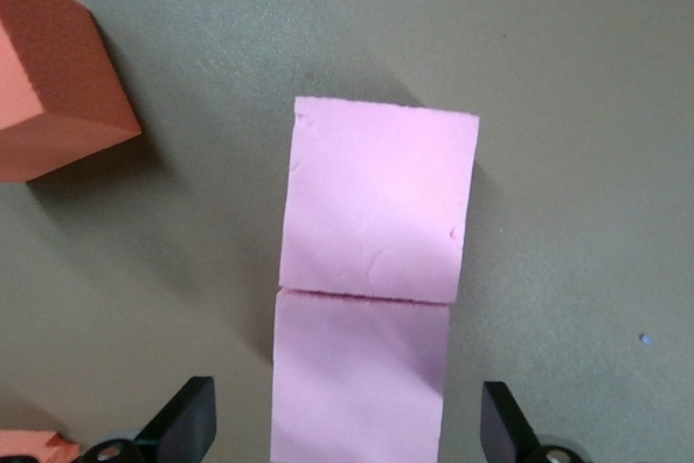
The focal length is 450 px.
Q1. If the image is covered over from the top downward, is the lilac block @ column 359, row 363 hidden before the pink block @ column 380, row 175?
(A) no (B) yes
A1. A

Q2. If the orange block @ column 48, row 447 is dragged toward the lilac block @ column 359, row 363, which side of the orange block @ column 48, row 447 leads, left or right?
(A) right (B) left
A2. A

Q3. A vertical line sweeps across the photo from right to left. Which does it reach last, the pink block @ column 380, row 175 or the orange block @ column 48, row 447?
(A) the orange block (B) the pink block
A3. A

